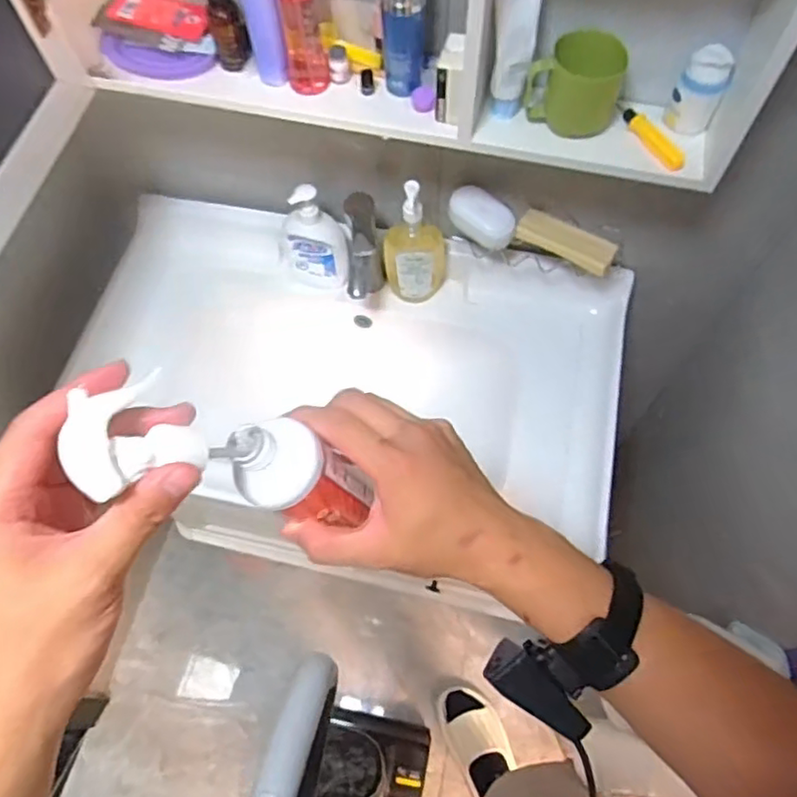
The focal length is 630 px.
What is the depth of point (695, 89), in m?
0.636
